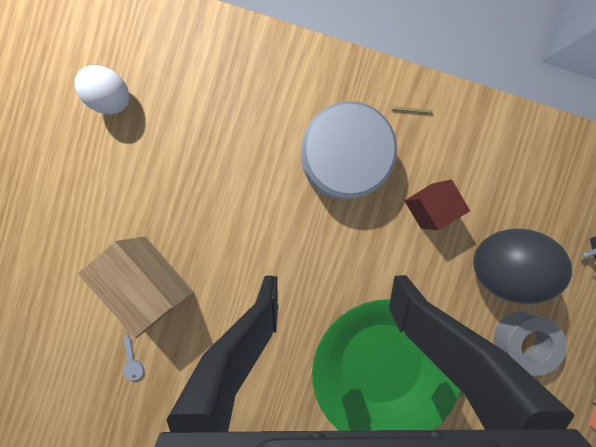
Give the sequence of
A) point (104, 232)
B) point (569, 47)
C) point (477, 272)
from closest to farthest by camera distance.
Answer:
point (477, 272) < point (104, 232) < point (569, 47)

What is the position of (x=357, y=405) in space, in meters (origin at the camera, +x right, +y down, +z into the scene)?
(0.060, 0.185, 0.262)

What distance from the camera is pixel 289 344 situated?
0.268 metres

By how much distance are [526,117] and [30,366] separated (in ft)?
1.859

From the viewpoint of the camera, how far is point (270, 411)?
27.1cm

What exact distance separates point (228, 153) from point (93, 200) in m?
0.144

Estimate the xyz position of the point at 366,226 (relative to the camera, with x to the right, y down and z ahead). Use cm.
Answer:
(7.0, 0.3, 26.3)

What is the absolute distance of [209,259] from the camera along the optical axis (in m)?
0.263

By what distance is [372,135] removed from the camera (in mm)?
225

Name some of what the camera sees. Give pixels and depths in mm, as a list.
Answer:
- can (348, 150): 225 mm
- key (132, 363): 264 mm
- ball (522, 266): 205 mm
- plate (378, 375): 266 mm
- block (437, 205): 229 mm

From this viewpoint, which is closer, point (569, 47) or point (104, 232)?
point (104, 232)

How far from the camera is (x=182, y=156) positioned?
25.9cm

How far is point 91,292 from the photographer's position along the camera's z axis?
0.264m

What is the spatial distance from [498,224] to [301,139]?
0.721 feet

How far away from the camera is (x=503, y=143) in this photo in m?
0.261

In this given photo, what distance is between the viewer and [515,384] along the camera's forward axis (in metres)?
0.086

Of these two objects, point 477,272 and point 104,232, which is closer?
point 477,272

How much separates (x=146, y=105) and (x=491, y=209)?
36.2 cm
